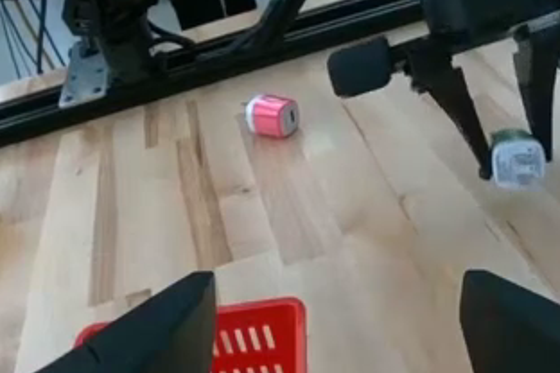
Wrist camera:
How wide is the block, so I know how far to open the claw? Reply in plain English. About 3.0 cm, judging by the image.
